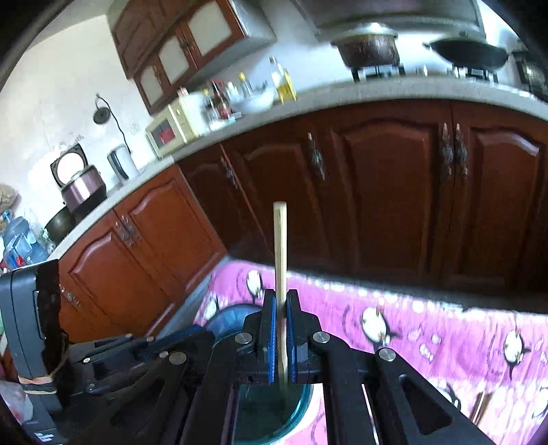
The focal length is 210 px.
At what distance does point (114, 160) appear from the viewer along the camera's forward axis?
0.841 metres

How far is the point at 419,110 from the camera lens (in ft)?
1.149

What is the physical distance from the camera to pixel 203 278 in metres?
1.240

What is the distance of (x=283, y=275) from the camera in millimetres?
106

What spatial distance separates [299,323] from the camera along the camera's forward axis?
0.086 meters

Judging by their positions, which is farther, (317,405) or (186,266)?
(186,266)

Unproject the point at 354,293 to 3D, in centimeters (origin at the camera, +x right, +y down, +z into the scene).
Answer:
(9.4, 6.0, 23.7)

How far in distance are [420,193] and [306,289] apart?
19.16 inches

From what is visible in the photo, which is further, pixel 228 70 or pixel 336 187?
pixel 228 70

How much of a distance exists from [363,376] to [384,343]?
16.9cm

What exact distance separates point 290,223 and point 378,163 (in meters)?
0.450

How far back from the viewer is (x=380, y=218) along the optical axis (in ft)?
2.077

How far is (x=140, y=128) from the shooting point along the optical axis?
1.185m

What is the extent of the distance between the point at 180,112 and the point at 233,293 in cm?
115.7

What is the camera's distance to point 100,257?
0.723 m

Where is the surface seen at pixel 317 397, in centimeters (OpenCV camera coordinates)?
(4.8, 17.8, 19.4)

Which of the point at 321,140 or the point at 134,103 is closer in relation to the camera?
the point at 321,140

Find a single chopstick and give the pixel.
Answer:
[280, 253]
